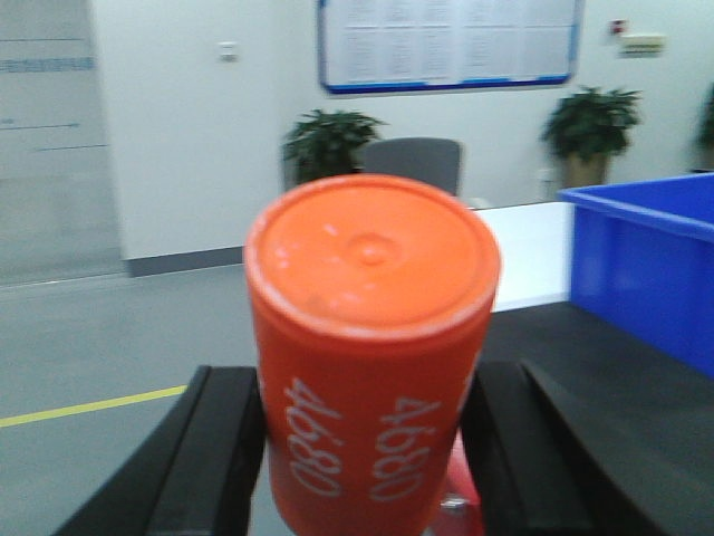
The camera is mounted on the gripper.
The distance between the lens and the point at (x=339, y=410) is 90 millimetres.
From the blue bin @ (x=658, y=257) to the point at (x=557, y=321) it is 186 millimetres.
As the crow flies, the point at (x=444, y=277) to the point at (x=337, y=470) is 41 millimetres.
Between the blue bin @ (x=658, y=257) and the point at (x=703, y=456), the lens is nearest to the point at (x=703, y=456).
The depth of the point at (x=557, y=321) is 819 millimetres.
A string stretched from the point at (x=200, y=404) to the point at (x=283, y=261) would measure 30 millimetres.
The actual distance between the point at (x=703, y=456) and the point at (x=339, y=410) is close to 558 millimetres.
